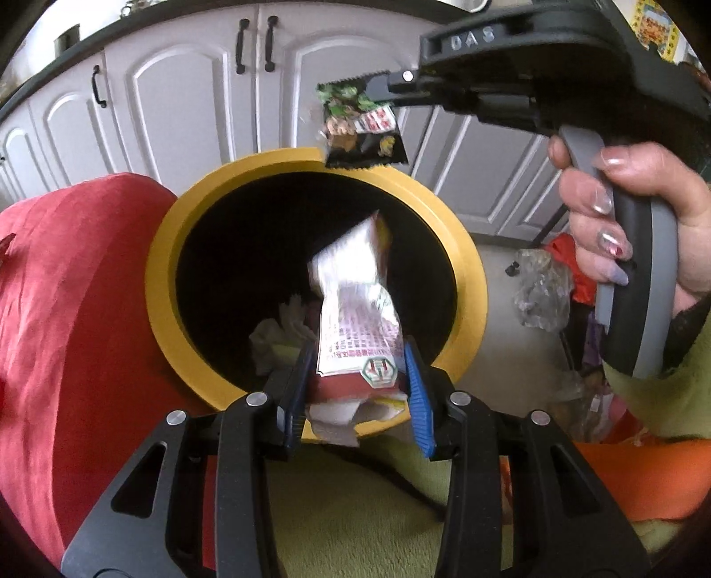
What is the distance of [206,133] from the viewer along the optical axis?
50.7 cm

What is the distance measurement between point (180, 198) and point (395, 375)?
0.221m

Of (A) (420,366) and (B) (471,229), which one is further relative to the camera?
(B) (471,229)

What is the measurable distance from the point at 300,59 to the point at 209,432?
1.953 ft

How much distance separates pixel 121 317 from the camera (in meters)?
0.112

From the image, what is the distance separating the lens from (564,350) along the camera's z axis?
2.572 ft

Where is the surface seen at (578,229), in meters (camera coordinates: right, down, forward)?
(0.101, -0.024, 0.091)

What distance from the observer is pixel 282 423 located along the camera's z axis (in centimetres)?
7.0

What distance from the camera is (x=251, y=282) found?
0.333m

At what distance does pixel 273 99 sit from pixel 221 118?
13.2 centimetres

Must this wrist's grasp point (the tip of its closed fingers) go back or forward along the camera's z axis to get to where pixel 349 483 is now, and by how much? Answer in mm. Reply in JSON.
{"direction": "forward", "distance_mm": 30}

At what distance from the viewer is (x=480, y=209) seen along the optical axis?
788mm

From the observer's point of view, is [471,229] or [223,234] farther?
[471,229]

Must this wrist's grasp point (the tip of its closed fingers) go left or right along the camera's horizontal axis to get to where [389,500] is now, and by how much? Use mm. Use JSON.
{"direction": "right", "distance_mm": 24}

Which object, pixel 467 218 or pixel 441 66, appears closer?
pixel 441 66

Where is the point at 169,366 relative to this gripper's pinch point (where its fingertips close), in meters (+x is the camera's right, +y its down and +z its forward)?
(-0.114, 0.017, 0.005)

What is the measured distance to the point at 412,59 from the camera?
0.411 meters

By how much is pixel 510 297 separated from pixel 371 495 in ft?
3.005

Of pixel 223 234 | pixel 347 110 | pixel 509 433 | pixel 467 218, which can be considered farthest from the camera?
pixel 467 218

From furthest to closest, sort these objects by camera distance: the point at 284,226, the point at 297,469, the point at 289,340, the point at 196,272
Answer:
the point at 289,340 → the point at 284,226 → the point at 196,272 → the point at 297,469

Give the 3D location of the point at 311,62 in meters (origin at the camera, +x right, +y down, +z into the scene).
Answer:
(-0.087, -0.438, 0.408)

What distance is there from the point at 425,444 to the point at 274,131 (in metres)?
0.647

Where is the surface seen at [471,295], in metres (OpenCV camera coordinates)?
(0.092, 0.010, 0.203)

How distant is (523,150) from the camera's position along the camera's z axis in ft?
1.943

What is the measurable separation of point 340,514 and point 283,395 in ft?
0.380

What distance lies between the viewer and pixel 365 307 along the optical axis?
0.399 feet

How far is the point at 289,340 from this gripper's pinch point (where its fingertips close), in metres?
0.242
